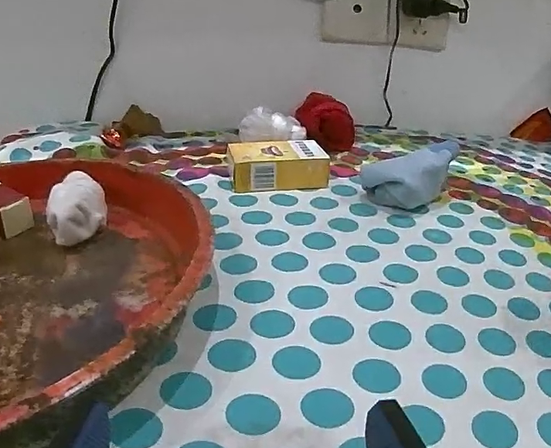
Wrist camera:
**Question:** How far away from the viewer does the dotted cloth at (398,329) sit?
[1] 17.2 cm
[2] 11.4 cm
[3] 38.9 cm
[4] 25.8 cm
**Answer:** 4

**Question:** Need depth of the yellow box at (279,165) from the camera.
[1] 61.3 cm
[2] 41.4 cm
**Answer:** 2

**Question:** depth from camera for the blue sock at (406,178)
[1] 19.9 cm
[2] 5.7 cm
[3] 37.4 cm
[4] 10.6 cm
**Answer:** 3

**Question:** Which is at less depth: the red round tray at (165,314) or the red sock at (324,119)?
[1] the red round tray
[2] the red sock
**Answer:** 1

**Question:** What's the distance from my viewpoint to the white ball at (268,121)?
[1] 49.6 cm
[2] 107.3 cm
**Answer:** 1

